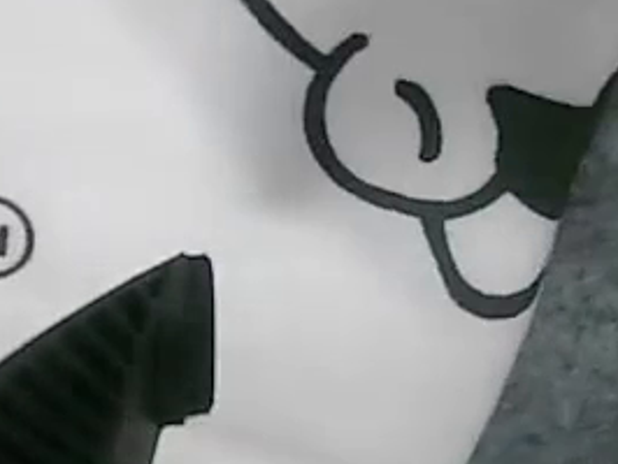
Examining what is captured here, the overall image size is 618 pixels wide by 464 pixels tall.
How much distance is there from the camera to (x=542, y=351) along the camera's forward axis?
0.178m

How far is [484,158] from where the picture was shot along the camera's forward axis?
144mm

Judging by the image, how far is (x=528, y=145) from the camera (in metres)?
0.143

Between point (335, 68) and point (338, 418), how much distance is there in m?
0.056

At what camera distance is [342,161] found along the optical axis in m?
0.146

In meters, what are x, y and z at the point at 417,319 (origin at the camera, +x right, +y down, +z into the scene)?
(0.016, 0.013, 0.156)

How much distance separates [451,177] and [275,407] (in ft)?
0.151

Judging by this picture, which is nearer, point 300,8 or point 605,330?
point 300,8

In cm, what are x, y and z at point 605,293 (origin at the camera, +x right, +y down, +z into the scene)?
(4.8, 1.0, 17.2)

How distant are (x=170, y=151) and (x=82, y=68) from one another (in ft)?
0.056

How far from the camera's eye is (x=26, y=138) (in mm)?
147

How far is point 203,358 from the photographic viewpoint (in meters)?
0.123

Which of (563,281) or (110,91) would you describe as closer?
(110,91)

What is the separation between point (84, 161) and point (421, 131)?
4.8 cm

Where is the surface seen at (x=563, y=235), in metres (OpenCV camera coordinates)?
(0.040, 0.000, 0.167)

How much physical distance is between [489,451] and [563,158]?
0.066 meters

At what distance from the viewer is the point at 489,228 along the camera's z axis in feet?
0.489

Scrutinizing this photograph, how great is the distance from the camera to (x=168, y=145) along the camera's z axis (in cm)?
14.6

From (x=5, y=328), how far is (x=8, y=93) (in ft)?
0.122

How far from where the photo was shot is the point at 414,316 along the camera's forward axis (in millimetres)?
156
